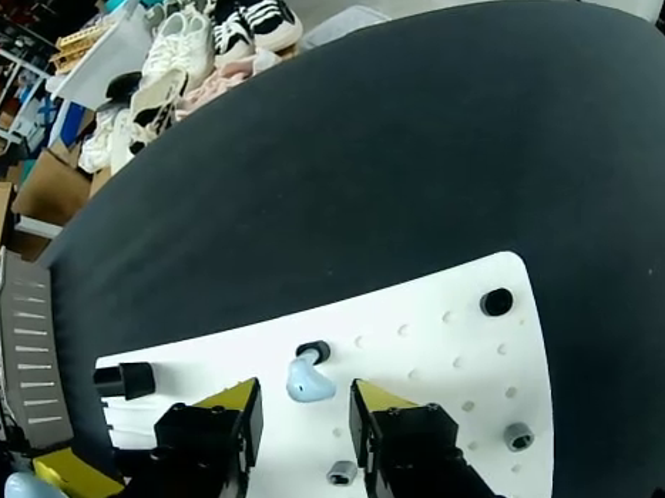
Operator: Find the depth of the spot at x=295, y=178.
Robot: ~164 mm
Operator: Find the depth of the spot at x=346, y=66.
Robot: ~173 mm
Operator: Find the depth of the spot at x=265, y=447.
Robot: ~126 mm
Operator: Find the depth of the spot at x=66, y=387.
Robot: ~207 mm
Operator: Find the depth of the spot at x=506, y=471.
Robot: ~91 mm
